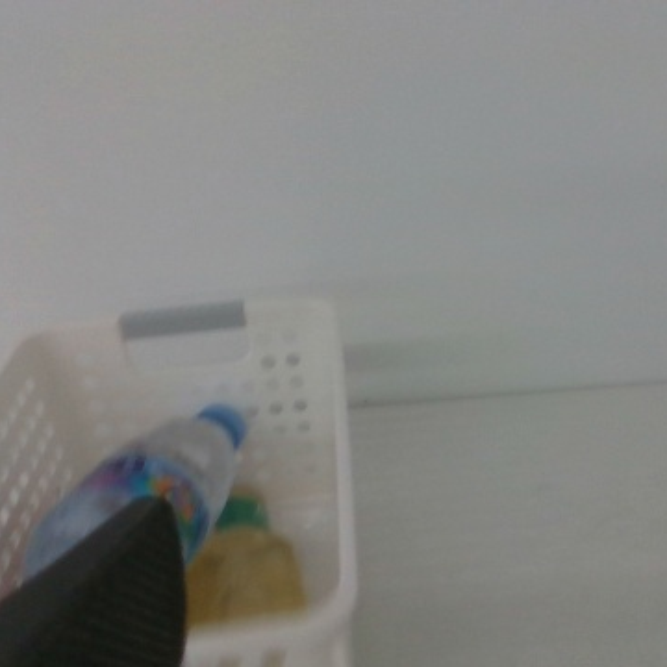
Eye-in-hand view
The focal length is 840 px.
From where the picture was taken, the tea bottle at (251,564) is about 43 cm away.
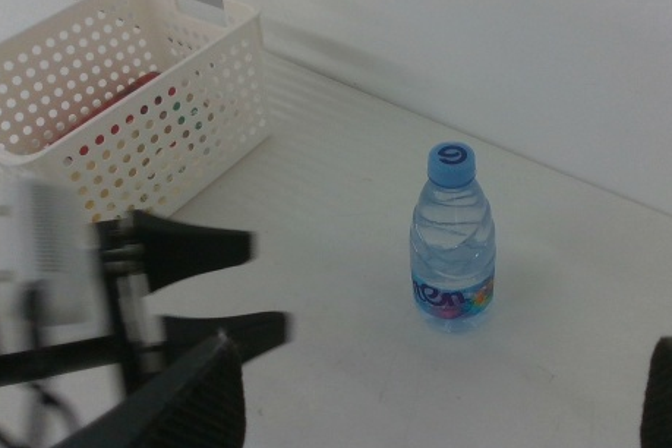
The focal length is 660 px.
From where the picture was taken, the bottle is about 46 cm away.
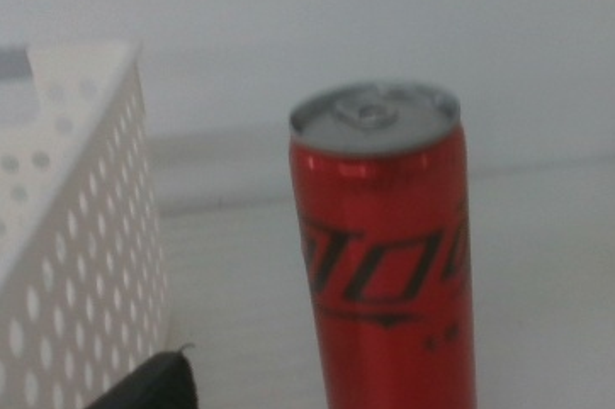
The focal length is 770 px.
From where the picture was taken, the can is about 23 cm away.
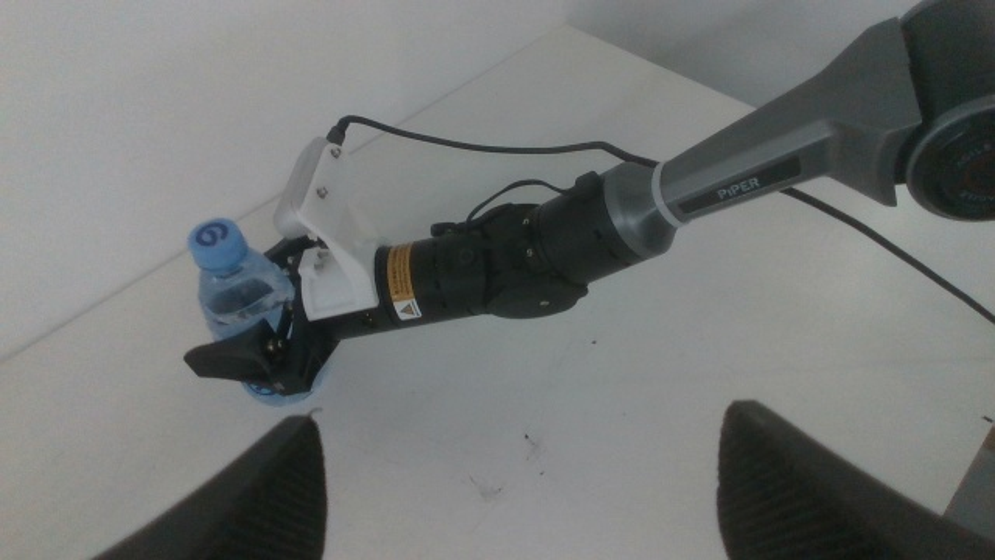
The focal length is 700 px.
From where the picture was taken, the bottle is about 44 cm away.
